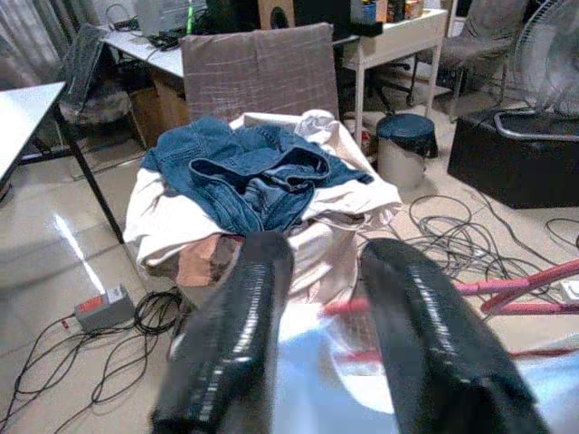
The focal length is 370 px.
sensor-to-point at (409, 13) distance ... 155.1 centimetres
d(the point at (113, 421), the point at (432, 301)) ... 122.6 centimetres
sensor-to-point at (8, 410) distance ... 107.4 centimetres
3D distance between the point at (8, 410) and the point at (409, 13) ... 203.8 centimetres
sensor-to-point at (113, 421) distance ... 102.3 centimetres
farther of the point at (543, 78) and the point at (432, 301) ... the point at (543, 78)
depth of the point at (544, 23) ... 128.9 centimetres
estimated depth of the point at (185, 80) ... 86.3 centimetres
